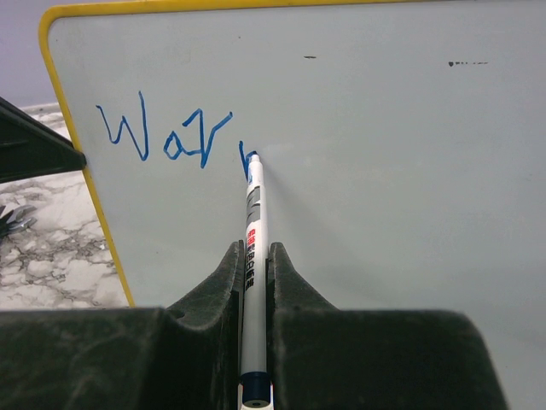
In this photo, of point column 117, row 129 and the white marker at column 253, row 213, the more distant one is point column 117, row 129.
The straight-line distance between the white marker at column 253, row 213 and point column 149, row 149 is 11 centimetres.
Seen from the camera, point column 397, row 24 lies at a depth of 14 centimetres.
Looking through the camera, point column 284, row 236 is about 21 centimetres away.
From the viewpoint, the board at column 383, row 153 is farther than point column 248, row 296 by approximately 5 centimetres.
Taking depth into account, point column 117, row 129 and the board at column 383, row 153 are 17 centimetres apart.
